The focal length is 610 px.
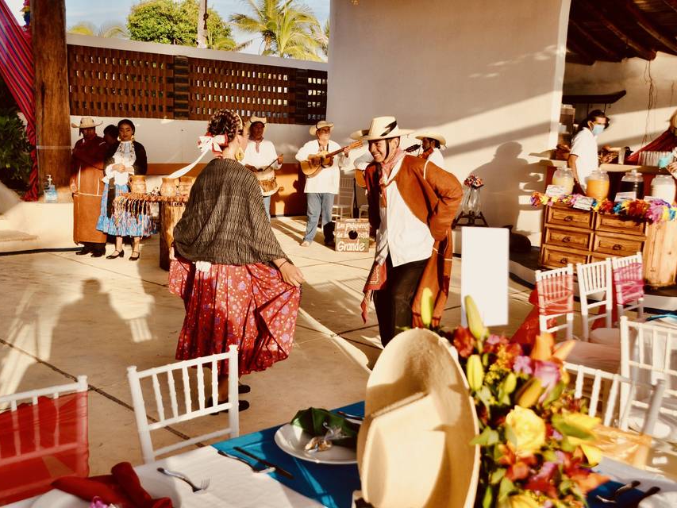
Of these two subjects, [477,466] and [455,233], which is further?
[455,233]

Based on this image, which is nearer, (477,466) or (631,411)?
(477,466)

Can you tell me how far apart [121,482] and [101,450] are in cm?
191

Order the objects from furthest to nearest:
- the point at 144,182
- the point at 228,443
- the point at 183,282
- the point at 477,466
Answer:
the point at 144,182
the point at 183,282
the point at 228,443
the point at 477,466

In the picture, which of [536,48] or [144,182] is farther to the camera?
[536,48]

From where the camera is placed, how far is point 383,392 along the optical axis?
135 centimetres

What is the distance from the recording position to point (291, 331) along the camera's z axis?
3.65 m

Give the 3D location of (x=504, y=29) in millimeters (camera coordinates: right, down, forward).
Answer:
(2416, -3269, 8978)

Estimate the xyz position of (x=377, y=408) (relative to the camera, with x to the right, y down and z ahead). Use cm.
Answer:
(9, 35, 137)

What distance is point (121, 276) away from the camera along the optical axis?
708 centimetres

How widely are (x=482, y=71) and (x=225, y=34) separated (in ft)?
105

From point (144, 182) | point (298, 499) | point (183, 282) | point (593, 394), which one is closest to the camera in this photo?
point (298, 499)

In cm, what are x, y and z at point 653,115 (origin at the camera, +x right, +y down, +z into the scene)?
(659, -290, 1297)

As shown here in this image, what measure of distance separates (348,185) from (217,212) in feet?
26.6

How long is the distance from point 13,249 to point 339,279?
4560mm

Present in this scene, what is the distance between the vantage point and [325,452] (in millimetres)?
1703

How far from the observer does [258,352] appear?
3673 millimetres

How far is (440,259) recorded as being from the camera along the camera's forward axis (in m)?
4.14

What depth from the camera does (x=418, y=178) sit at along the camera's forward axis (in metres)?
3.93

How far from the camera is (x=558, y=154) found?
819 centimetres

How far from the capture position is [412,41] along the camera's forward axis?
409 inches

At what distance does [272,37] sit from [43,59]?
24146 mm

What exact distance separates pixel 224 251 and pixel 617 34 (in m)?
9.96
